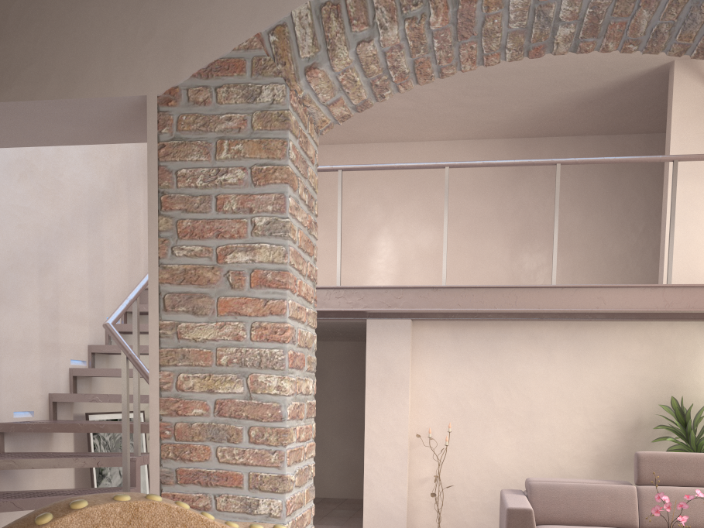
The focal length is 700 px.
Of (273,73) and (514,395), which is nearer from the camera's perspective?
(273,73)

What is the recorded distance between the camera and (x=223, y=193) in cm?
228

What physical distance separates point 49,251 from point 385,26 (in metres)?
3.55

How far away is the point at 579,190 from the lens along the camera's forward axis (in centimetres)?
829

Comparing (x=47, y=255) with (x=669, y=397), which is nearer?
(x=47, y=255)

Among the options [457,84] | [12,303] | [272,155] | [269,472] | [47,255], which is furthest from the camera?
[457,84]

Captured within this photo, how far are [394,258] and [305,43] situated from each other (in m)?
6.26

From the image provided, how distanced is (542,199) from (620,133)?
1.05 metres

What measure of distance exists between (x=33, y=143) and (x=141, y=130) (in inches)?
18.4

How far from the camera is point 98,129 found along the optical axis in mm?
2659

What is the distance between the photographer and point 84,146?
5.63 meters

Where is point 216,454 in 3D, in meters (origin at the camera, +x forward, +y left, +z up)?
(2.14, 0.43, -0.58)

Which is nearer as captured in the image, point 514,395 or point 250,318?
point 250,318

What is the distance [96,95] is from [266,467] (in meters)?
1.26

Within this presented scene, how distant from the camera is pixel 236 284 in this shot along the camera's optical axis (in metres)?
2.22

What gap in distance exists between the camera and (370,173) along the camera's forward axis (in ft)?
28.7

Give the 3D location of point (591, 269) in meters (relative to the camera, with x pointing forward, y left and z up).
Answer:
(8.11, -2.69, -0.07)

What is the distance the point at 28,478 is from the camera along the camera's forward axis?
448 centimetres

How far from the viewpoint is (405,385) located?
6.24m

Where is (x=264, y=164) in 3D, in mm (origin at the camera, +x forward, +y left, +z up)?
(2276, 263, 285)

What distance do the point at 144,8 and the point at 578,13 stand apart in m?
1.30

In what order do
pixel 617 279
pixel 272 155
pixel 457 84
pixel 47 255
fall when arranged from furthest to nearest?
pixel 617 279, pixel 457 84, pixel 47 255, pixel 272 155

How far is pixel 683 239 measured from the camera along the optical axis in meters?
6.34
